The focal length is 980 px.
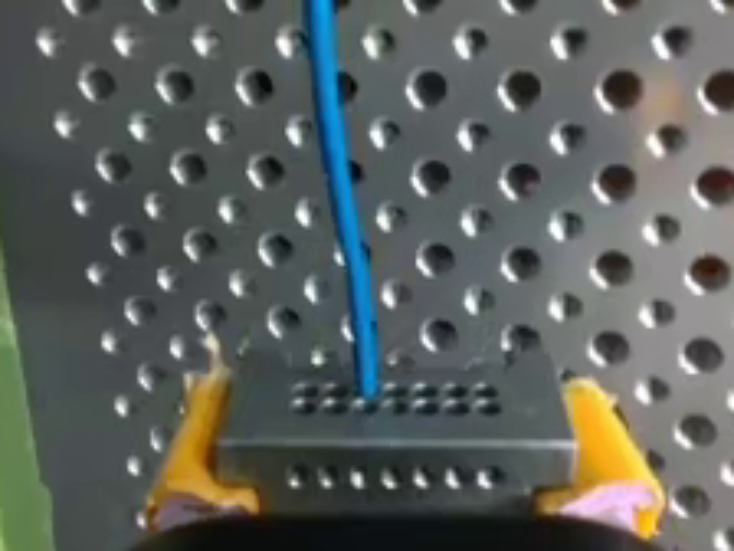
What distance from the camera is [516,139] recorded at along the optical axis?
0.213 metres

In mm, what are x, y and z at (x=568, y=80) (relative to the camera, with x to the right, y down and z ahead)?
(42, -41, 204)

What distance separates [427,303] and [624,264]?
0.153 ft

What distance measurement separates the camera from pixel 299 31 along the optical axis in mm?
215

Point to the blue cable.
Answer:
(339, 129)

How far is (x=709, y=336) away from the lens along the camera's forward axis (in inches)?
8.66

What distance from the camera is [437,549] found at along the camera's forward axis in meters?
0.082

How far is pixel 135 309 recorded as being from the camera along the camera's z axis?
0.263 m

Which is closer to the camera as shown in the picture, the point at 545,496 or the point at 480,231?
the point at 545,496

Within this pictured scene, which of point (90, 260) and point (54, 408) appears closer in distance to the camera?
point (90, 260)

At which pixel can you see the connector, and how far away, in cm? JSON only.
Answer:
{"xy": [398, 424], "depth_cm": 11.3}

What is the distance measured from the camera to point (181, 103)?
0.758ft

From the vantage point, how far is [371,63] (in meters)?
0.214

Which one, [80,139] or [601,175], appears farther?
[80,139]

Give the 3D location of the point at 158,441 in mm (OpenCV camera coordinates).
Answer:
(-59, 47, 281)

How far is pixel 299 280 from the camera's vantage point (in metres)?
0.243

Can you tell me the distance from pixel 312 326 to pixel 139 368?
0.054m

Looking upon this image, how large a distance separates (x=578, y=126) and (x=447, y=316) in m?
0.055

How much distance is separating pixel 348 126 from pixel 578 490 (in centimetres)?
12.7
